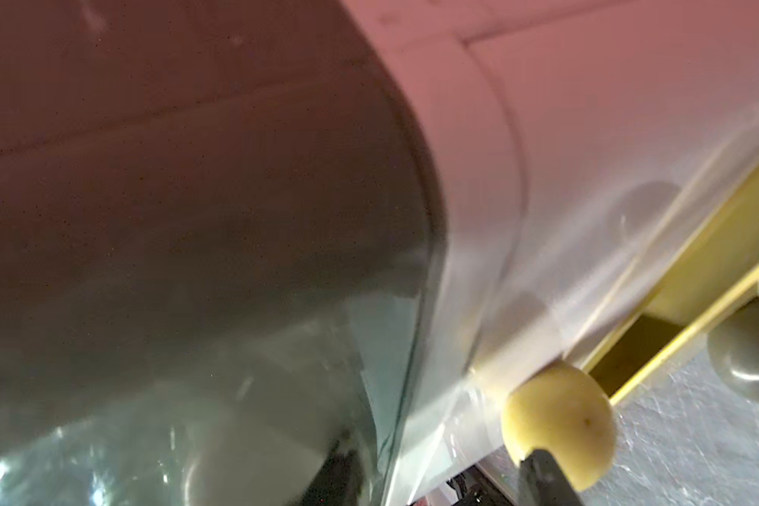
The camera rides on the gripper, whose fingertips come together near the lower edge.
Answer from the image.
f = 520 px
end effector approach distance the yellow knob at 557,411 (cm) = 2.8
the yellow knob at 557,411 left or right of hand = right
